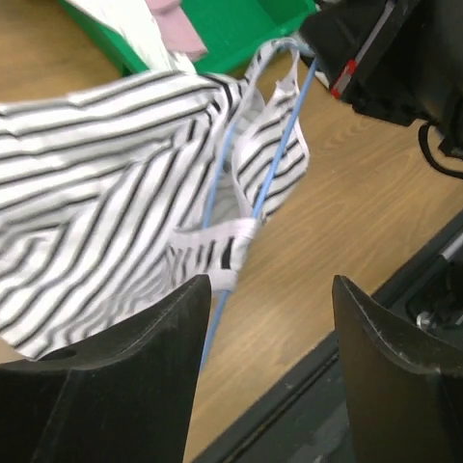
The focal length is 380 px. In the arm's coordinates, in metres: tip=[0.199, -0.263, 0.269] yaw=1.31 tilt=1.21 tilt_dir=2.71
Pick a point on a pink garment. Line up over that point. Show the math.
Pink garment: at (180, 38)
Where the gripper would land: (176, 323)
Error right in the picture ~ -0.027 m
Error up in the picture ~ 0.310 m
Picture right, in the arm's axes = (cos(yaw), sin(yaw)) = (cos(1.31), sin(1.31)) = (0.258, 0.966)
Picture up, in the arm's axes = (-sin(yaw), cos(yaw)) = (-0.966, 0.258)
Move = error right * picture right + error up * picture up = -0.027 * (0.258, 0.966) + 0.310 * (-0.966, 0.258) = (-0.306, 0.054) m
Goal = tip + move = (0.199, -0.263) + (-0.306, 0.054) = (-0.107, -0.209) m
Length of the move = sqrt((-0.306)**2 + 0.054**2) = 0.311 m
Lined up before the move (within 0.02 m)? 0.311 >= 0.02, so no
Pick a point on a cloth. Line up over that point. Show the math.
Cloth: at (95, 177)
Where the gripper would land: (176, 323)
Error right in the picture ~ -0.089 m
Error up in the picture ~ 0.129 m
Picture right, in the arm's axes = (cos(yaw), sin(yaw)) = (cos(1.31), sin(1.31)) = (0.258, 0.966)
Picture up, in the arm's axes = (-sin(yaw), cos(yaw)) = (-0.966, 0.258)
Move = error right * picture right + error up * picture up = -0.089 * (0.258, 0.966) + 0.129 * (-0.966, 0.258) = (-0.148, -0.053) m
Goal = tip + move = (0.199, -0.263) + (-0.148, -0.053) = (0.051, -0.316) m
Length of the move = sqrt((-0.148)**2 + (-0.053)**2) = 0.157 m
Lined up before the move (within 0.02 m)? 0.157 >= 0.02, so no
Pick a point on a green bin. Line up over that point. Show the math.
Green bin: at (231, 28)
Where the gripper would land: (176, 323)
Error right in the picture ~ 0.035 m
Error up in the picture ~ 0.363 m
Picture right, in the arm's axes = (cos(yaw), sin(yaw)) = (cos(1.31), sin(1.31)) = (0.258, 0.966)
Picture up, in the arm's axes = (-sin(yaw), cos(yaw)) = (-0.966, 0.258)
Move = error right * picture right + error up * picture up = 0.035 * (0.258, 0.966) + 0.363 * (-0.966, 0.258) = (-0.342, 0.127) m
Goal = tip + move = (0.199, -0.263) + (-0.342, 0.127) = (-0.143, -0.136) m
Length of the move = sqrt((-0.342)**2 + 0.127**2) = 0.365 m
Lined up before the move (within 0.02 m)? 0.365 >= 0.02, so no
